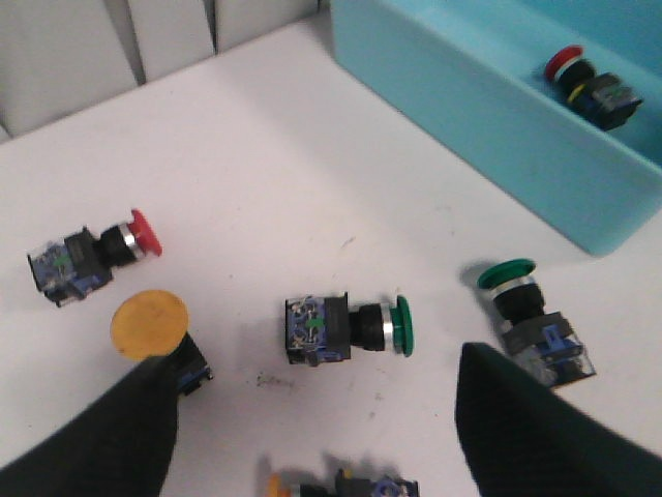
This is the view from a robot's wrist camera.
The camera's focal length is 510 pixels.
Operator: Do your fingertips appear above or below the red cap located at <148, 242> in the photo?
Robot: below
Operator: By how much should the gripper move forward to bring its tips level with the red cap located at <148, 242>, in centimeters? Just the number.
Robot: 19.4
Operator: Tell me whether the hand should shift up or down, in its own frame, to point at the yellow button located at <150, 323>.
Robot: down
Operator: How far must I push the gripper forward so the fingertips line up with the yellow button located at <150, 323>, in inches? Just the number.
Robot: 4.4
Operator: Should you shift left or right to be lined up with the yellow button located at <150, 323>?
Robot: left
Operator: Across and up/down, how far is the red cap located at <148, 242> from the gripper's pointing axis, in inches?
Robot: 4.3 left, then 1.8 down
